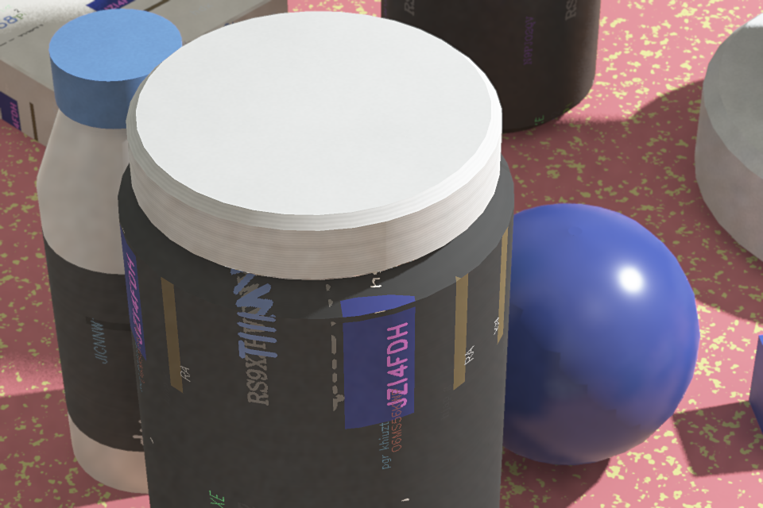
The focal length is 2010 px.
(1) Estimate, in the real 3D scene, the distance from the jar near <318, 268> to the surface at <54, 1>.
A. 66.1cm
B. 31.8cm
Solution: B.
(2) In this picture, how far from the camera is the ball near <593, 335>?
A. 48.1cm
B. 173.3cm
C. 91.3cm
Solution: A.
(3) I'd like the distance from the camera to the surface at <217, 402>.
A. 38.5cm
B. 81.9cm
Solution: A.
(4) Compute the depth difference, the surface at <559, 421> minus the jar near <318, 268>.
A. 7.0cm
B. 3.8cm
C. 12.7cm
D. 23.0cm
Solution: C.
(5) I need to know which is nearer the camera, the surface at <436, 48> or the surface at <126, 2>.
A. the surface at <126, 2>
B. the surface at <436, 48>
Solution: B.
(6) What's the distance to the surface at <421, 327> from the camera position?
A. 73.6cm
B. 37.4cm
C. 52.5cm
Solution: B.
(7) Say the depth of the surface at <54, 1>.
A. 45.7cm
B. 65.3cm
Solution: B.
